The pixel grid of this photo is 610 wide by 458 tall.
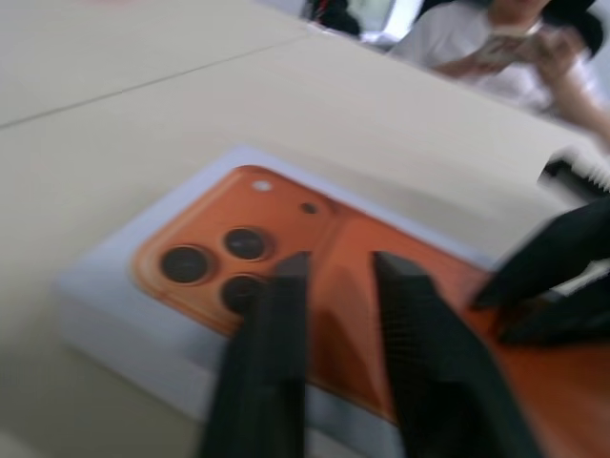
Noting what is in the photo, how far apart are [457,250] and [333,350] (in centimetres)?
7.5

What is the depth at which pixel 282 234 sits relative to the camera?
0.390 ft

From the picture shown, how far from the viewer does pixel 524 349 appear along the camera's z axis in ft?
0.369

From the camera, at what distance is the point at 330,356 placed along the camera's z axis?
0.090 metres

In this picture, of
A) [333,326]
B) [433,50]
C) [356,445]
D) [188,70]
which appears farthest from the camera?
[433,50]

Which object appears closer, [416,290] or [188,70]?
[416,290]

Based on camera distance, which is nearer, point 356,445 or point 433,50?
point 356,445

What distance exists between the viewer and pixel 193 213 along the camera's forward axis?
11.6 cm

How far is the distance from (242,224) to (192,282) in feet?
0.090

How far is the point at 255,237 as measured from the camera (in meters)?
0.115

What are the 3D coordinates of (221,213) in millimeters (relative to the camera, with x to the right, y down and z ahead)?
(-26, -6, 119)

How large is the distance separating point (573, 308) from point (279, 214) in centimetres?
9.3

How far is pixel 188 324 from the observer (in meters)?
0.089

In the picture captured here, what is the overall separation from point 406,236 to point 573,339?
5.9cm

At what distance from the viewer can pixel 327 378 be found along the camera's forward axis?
0.281ft

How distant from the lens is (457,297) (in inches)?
4.90

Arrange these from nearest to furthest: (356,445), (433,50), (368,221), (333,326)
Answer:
1. (356,445)
2. (333,326)
3. (368,221)
4. (433,50)

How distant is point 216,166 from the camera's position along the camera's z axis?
0.453 feet

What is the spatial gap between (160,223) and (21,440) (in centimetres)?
6.2

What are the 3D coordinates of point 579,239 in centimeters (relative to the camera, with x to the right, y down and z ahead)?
(8.3, 0.2, 11.2)

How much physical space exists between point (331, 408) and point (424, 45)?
39.20 inches

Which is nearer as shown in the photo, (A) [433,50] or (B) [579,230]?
(B) [579,230]

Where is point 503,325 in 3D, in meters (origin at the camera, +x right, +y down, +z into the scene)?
(0.063, 0.030, 0.117)
